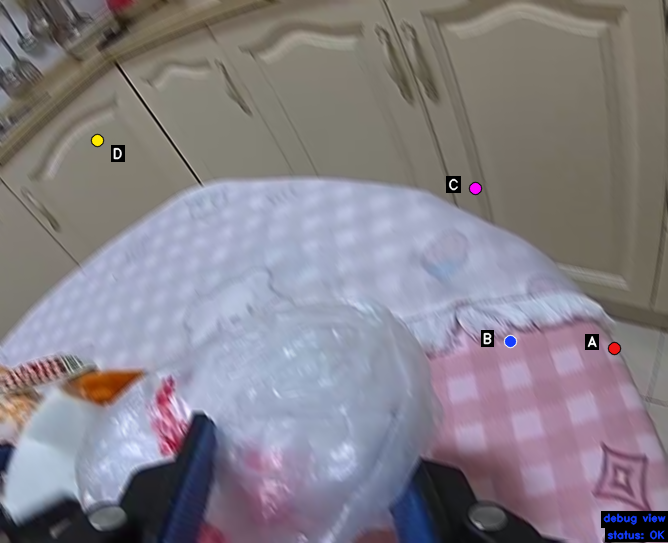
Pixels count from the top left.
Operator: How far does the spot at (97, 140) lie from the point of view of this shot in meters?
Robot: 1.121
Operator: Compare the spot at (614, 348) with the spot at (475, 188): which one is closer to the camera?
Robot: spot at (614, 348)
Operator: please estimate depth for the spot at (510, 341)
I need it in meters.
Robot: 0.208
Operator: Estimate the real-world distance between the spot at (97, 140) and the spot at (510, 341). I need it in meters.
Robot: 1.203
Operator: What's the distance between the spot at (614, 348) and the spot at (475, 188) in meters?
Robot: 0.714
